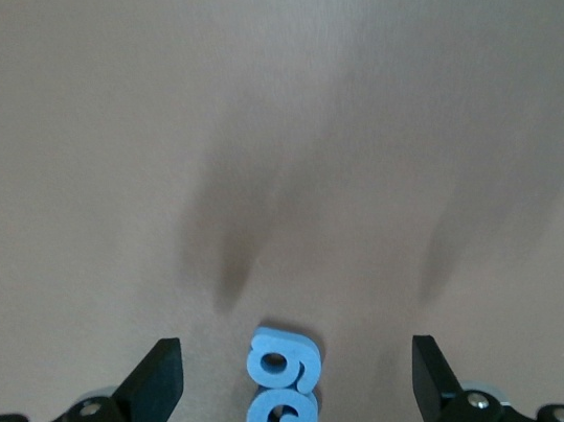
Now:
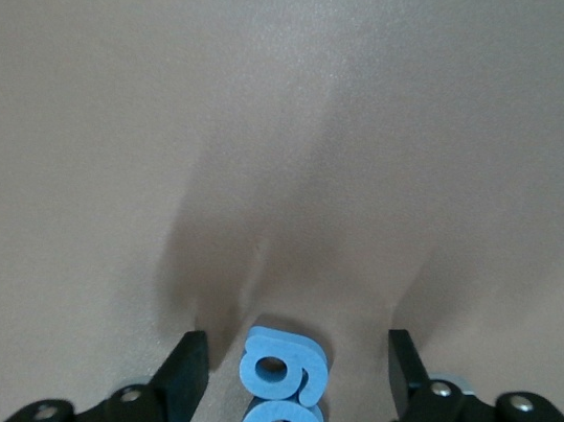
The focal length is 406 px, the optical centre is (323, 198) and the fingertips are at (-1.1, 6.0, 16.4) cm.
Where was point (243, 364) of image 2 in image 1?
[250, 359]
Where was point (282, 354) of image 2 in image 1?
[282, 350]
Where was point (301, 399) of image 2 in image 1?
[299, 387]
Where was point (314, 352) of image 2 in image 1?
[309, 348]
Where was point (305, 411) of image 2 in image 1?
[302, 397]
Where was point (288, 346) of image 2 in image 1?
[287, 344]
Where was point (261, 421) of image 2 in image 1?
[265, 406]
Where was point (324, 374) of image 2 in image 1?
[318, 366]
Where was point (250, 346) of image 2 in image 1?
[256, 344]
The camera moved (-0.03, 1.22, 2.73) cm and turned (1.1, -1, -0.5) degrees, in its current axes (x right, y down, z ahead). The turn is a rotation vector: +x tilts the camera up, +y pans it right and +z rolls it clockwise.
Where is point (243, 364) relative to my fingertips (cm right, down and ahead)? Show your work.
In image 1: (250, 359)
Lens distortion: small
Without the rotation = (250, 359) rotated by (-1.1, 1, 0.5) degrees = (255, 367)
Shift in x = 255 - 243 = 12 px
Pixels from centre = 255 - 323 = -68 px
Depth = (focal length × move right - pixels from centre × move ahead) / shift = (406 × (-0.03) - (-68) × 2.73) / 12 = (-12.18 - (-185.64)) / 12 = 173.46 / 12 = 14.5 cm
Right of the camera = (x - centre x) × depth / focal length = (243 - 323) × 14.5 / 406 = -2.9 cm
Down from the camera = (y - centre y) × depth / focal length = (364 - 198) × 14.5 / 406 = 5.9 cm
From the fingertips = (right, down, depth) - fingertips = (-2.9, 5.9, 14.5) - (-1.1, 6.0, 16.4) = (-1.8, -0.1, -1.9) cm
Between the fingers? yes
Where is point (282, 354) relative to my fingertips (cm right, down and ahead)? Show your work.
In image 1: (282, 350)
Lens distortion: small
Without the rotation = (282, 350) rotated by (-1.1, 1, 0.5) degrees = (288, 358)
Shift in x = 288 - 282 = 6 px, too small to triangulate
Depth by eye ≈ 14.8 cm
Right of the camera = (x - centre x) × depth / focal length = (282 - 323) × 14.8 / 406 = -1.5 cm
Down from the camera = (y - centre y) × depth / focal length = (354 - 198) × 14.8 / 406 = 5.7 cm
From the fingertips = (right, down, depth) - fingertips = (-1.5, 5.7, 14.8) - (-1.1, 6.0, 16.4) = (-0.4, -0.3, -1.6) cm
Between the fingers? yes
